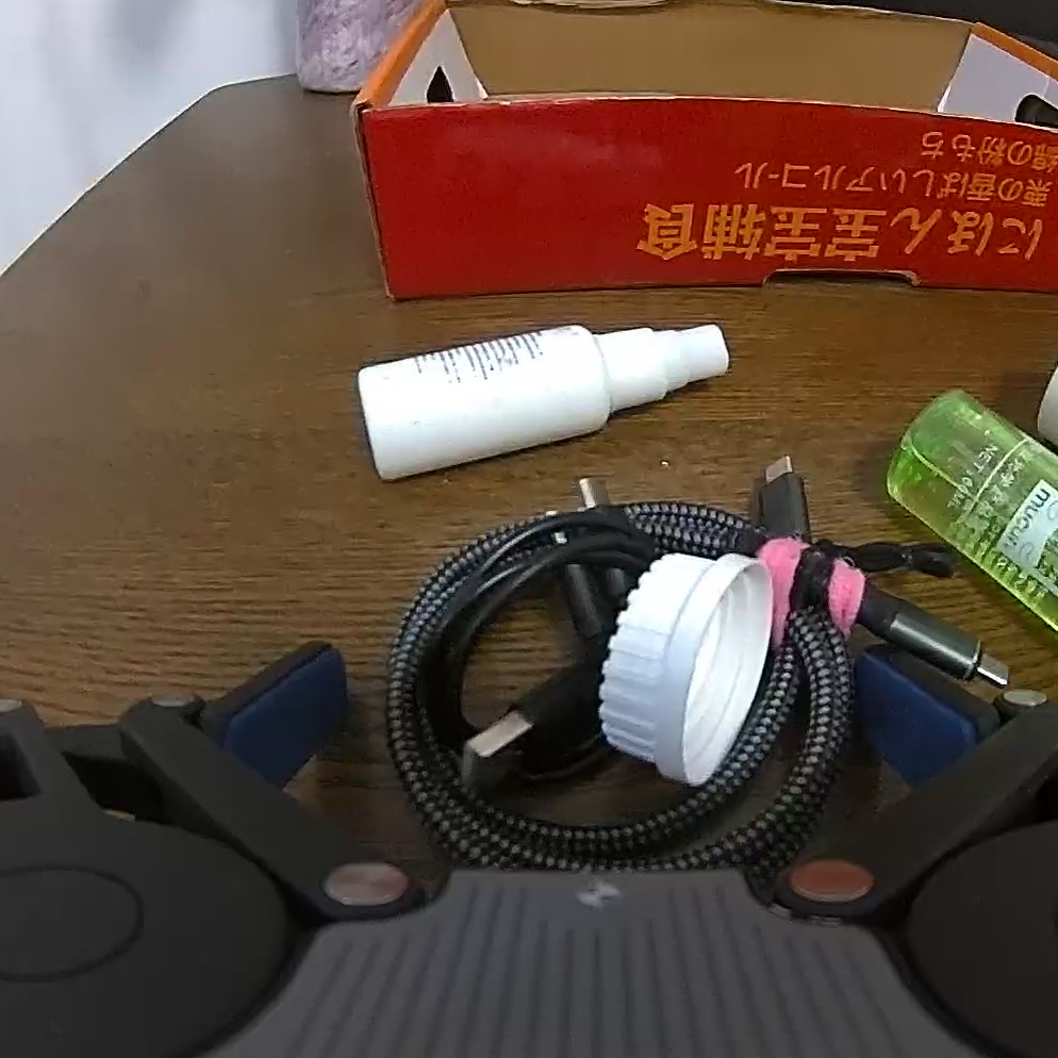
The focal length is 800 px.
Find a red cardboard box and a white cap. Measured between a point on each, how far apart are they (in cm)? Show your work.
Red cardboard box: at (685, 136), depth ≈ 23.1 cm
White cap: at (685, 656), depth ≈ 11.9 cm
Difference across the image ≈ 13.0 cm
Depth difference = 23.1 − 11.9 = 11.2 cm
Straight-line distance = √(difference across the image² + depth difference²) = √(13.0² + 11.2²) = 17.2 cm
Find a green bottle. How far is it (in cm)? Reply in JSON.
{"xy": [1028, 516], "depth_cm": 15.4}
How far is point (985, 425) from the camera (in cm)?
16.9
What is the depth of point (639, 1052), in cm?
4.1
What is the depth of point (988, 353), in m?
0.248
